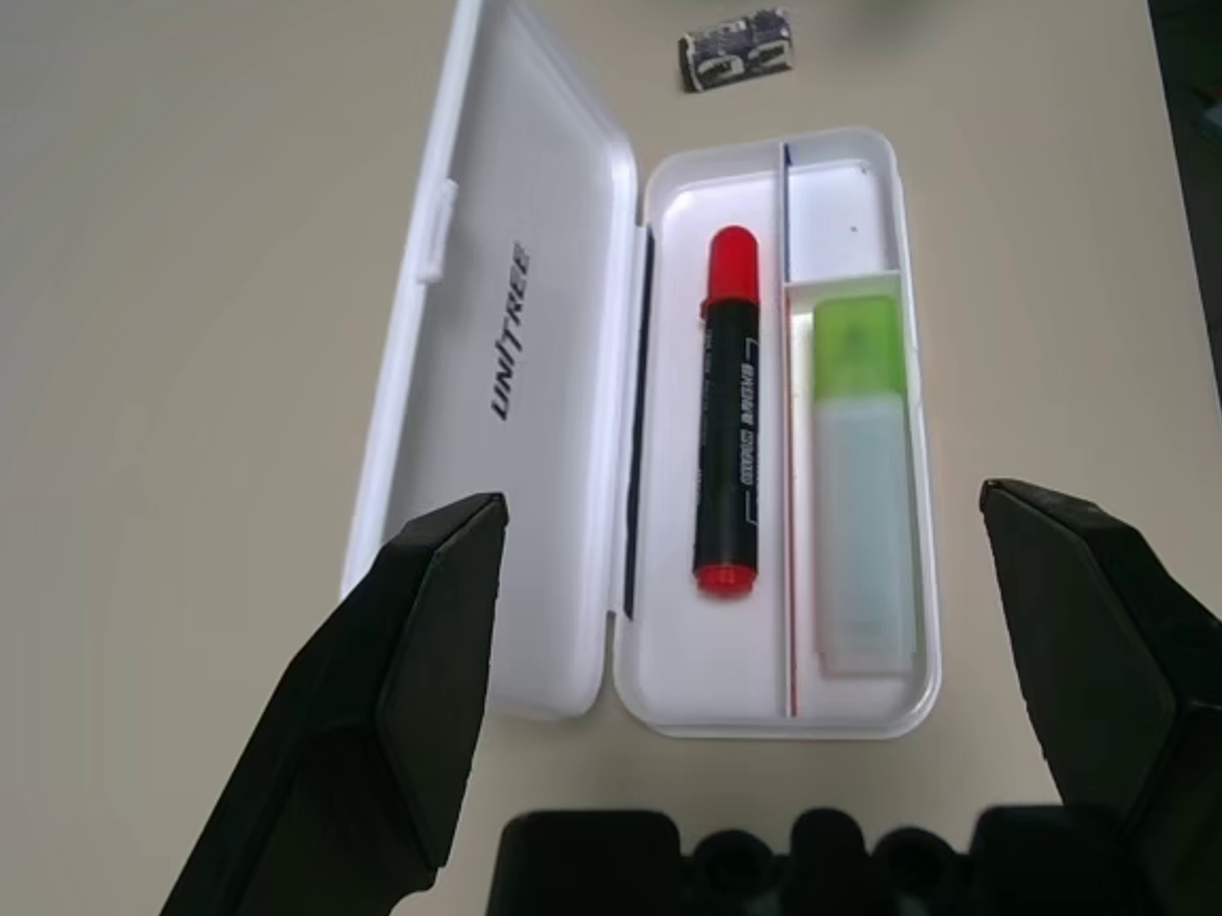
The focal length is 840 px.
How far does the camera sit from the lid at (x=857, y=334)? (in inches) 10.0 inches
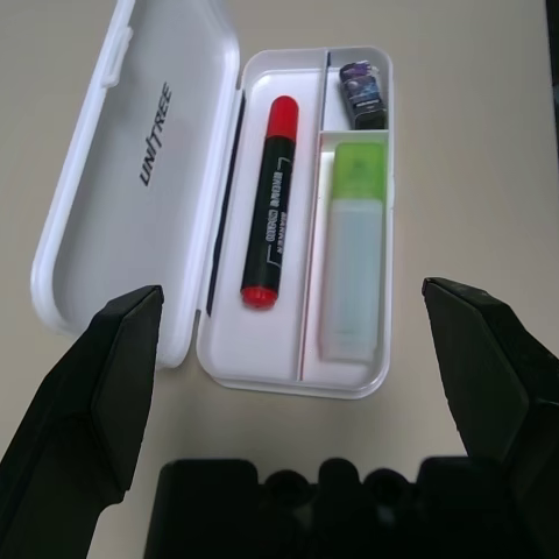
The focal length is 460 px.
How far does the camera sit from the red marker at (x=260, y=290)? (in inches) 8.6 inches
